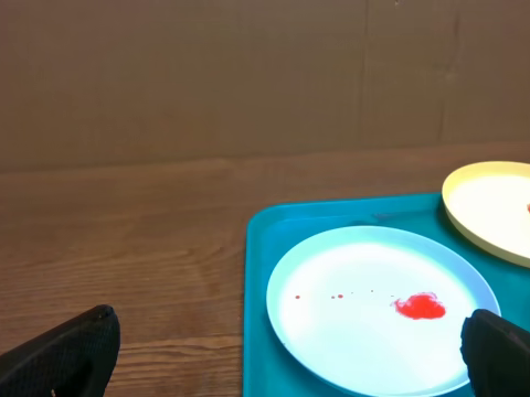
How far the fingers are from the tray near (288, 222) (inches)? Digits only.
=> 13.1
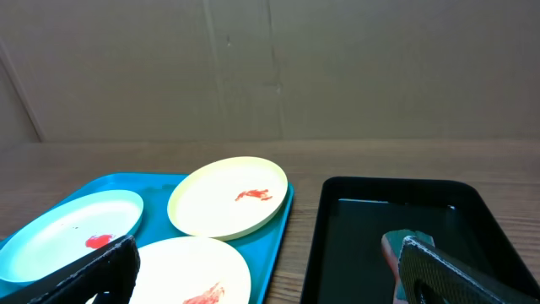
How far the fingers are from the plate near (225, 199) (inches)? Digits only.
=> 13.7
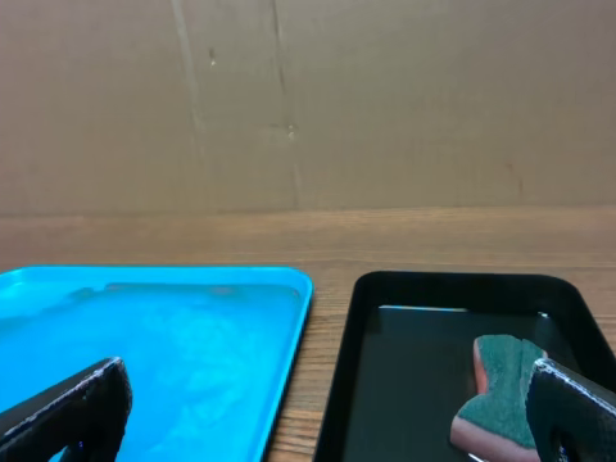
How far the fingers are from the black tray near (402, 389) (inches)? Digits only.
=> 9.5
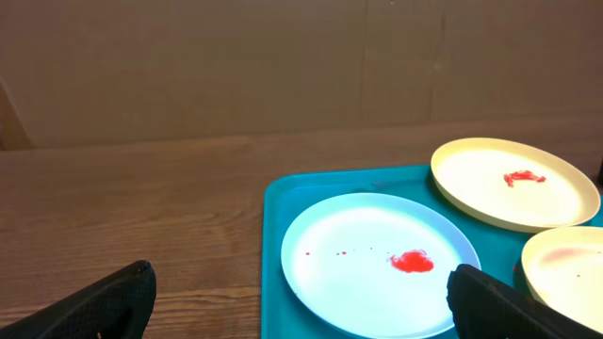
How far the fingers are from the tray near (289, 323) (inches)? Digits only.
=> 7.5
